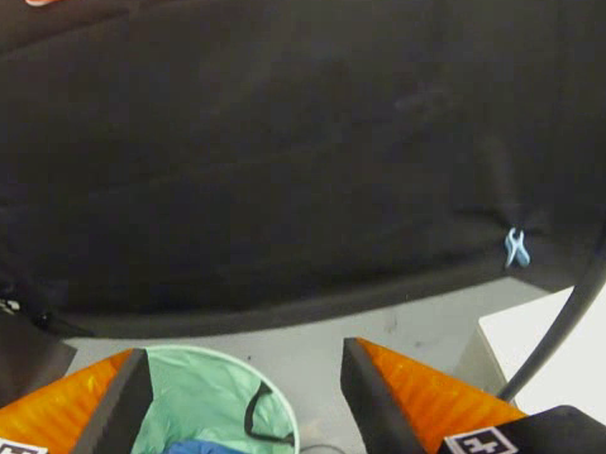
[request] How far off is the hamper seen at (204,395) from whoever took this picture?
A. 96.4 inches
B. 28.5 inches
C. 52.4 inches
[reply] B. 28.5 inches
[request] I want to know how far the hamper seen at (204,395) is from the small pale blue clip seen at (518,247).
A. 49.1 inches
B. 34.1 inches
C. 16.5 inches
D. 23.7 inches
[reply] B. 34.1 inches
[request] Is it the case that point (91,92) lies farther from the camera than point (411,240)?
A. Yes
B. No
[reply] B. No
[request] Give the depth of point (433,223) relative to the camera.
A. 60.2 inches
B. 148.9 inches
C. 94.7 inches
D. 38.3 inches
[reply] D. 38.3 inches
[request] Along the viewing direction, how far away is point (277,292)?
A. 42.1 inches
B. 21.1 inches
C. 10.5 inches
[reply] A. 42.1 inches
[request] With point (13,132) as zero, what's the depth of point (211,251)?
A. 5.4 inches
B. 11.5 inches
[reply] B. 11.5 inches
[request] Say the depth of the small pale blue clip seen at (518,247).
A. 39.2 inches
B. 63.0 inches
[reply] A. 39.2 inches
